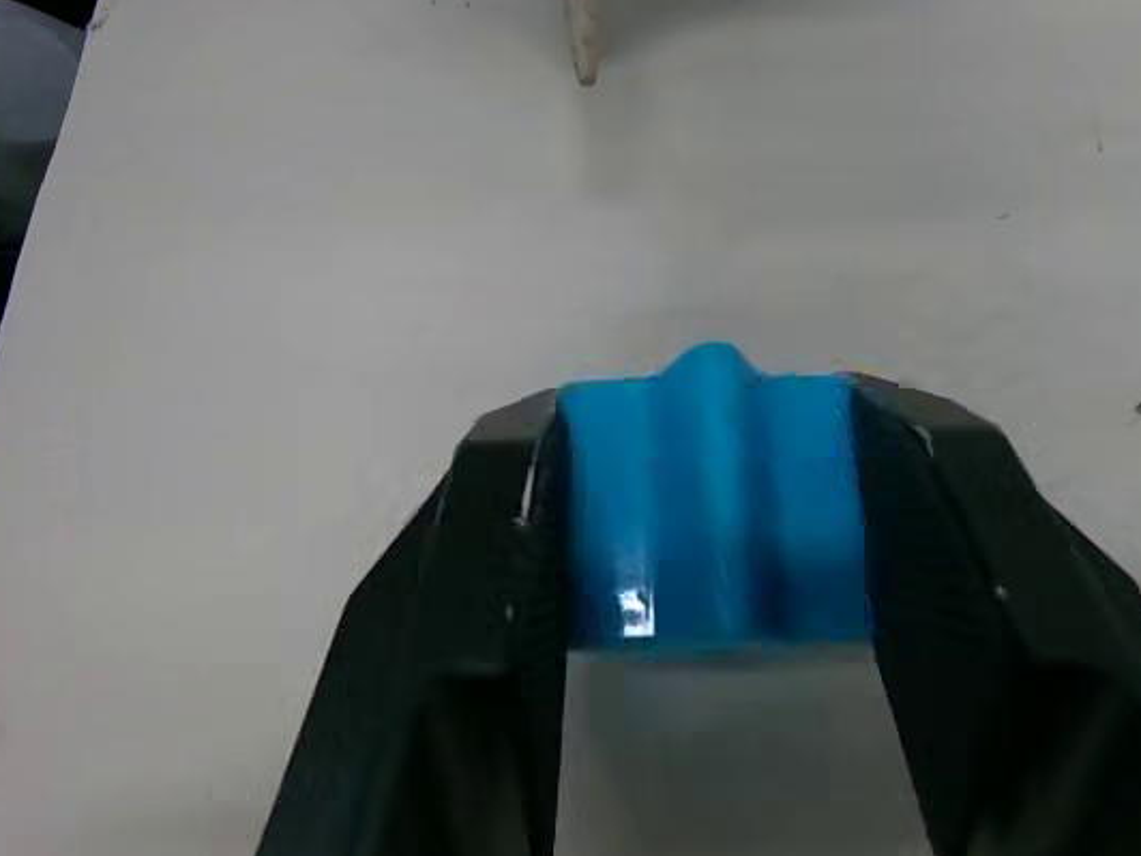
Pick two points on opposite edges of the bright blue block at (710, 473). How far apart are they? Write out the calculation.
Actual size ≈ 3.1 cm
Edge pixels: (703, 346), (722, 653)
Size in pixels = √((722 - 703)² + (653 - 346)²) = 308 px
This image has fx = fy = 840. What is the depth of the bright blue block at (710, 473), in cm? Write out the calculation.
Depth = focal length × actual size / size in pixels = 840 × 3.1 / 308 = 8.5 cm
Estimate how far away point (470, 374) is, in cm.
11.8
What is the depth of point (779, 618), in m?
0.081
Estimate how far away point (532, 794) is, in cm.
6.5
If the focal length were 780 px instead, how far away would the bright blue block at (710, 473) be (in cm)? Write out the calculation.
Depth = focal length × actual size / size in pixels = 780 × 3.1 / 308 = 7.9 cm
